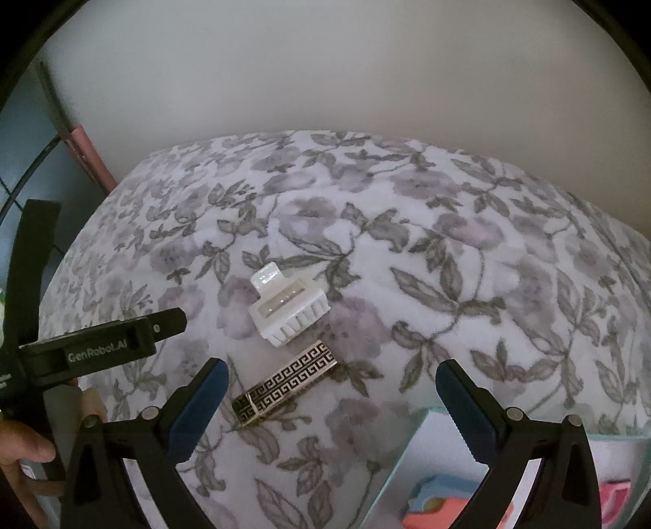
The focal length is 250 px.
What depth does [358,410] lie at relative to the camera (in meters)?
0.149

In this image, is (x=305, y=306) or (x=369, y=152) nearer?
(x=305, y=306)

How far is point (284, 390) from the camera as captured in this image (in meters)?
0.150

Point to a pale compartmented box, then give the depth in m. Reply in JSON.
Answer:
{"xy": [411, 444], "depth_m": 0.129}

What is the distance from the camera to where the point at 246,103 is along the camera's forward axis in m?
0.376

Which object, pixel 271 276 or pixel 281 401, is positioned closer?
pixel 281 401

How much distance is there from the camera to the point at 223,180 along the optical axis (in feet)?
1.064

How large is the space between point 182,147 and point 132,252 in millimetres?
360

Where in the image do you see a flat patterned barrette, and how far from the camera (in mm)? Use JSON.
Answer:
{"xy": [285, 384], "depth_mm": 152}

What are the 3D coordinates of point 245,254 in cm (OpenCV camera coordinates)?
(-8.2, -3.2, 23.5)

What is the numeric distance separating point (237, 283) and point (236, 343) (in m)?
0.059

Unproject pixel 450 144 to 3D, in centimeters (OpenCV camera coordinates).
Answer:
(18.4, -21.7, 30.4)

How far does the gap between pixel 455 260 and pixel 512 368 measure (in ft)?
0.314

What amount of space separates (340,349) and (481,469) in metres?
0.135

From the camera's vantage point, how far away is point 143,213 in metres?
0.345

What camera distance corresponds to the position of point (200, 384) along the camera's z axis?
81 mm

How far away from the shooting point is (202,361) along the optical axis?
18.5 cm

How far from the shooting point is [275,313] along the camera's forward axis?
0.163 m

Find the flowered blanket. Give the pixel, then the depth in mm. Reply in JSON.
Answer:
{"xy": [468, 252], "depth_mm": 179}
